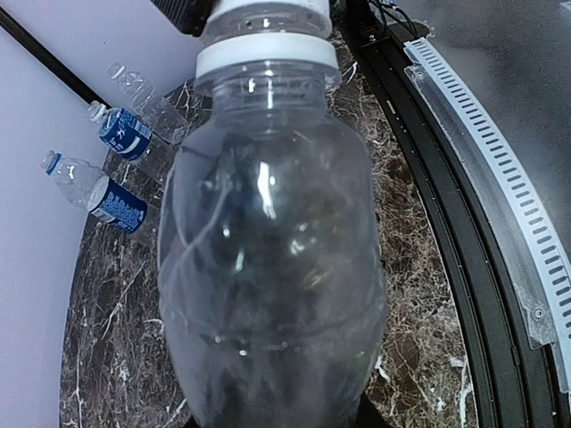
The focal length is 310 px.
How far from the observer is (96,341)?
452mm

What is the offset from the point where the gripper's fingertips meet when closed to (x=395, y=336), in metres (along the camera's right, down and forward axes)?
(0.109, 0.061, 0.167)

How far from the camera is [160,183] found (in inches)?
22.07

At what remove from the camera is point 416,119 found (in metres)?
0.35

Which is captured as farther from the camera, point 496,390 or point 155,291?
point 155,291

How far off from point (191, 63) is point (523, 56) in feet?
2.63

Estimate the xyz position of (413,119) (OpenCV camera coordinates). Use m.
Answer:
(0.176, -0.124, 0.358)

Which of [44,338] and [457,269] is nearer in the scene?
[457,269]

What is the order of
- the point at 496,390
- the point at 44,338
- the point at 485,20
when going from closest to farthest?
1. the point at 496,390
2. the point at 485,20
3. the point at 44,338

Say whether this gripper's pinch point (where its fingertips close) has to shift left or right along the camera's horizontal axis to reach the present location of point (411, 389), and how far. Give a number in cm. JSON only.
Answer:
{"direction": "right", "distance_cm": 11.9}

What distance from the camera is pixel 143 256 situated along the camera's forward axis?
488 millimetres

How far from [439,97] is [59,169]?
0.50 metres

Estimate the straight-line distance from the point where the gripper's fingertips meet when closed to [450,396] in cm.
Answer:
21.8

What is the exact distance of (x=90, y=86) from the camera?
78.5 centimetres

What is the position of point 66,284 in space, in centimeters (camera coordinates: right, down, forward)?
(-49.7, 16.4, 58.8)

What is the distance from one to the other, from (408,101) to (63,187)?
473 mm

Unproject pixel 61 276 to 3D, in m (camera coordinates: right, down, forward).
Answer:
(-0.507, 0.144, 0.582)

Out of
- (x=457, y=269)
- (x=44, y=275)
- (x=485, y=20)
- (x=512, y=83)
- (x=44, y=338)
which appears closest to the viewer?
(x=457, y=269)

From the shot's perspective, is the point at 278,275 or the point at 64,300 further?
the point at 64,300

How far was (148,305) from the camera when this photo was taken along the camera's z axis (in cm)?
42.8

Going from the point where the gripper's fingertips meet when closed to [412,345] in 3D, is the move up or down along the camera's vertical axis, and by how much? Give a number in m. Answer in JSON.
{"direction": "down", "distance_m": 0.067}

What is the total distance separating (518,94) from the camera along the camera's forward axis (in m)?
0.29

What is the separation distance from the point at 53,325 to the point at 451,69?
89.3 centimetres

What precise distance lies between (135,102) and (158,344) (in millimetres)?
420

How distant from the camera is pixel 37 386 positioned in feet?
1.40

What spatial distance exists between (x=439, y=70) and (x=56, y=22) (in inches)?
36.94

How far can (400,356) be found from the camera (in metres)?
0.25
